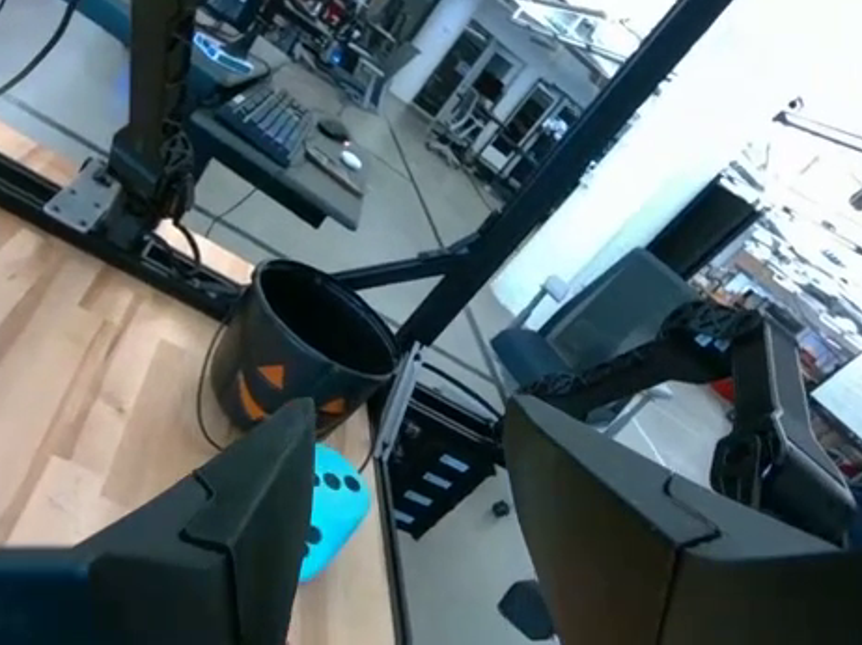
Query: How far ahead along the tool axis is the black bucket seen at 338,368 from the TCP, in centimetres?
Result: 38.8 centimeters.
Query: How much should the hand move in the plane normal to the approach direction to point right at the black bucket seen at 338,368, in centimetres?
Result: Left 3.2 centimeters, then down 17.0 centimeters.
